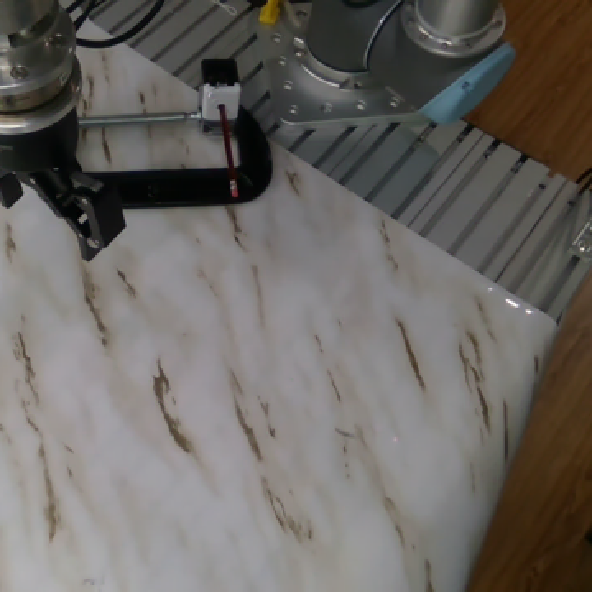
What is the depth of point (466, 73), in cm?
85.1
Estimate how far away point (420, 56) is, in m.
0.855
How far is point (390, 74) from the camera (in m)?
0.915
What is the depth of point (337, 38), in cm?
95.2
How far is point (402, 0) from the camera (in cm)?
89.6
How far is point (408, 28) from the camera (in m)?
0.849
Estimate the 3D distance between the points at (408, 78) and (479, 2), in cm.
13.0
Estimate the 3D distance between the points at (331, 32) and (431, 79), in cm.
15.5
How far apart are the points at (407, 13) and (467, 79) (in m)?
0.101
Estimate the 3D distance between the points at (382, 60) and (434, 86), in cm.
7.7
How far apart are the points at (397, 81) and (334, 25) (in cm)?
10.9
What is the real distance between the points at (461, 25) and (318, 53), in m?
0.230
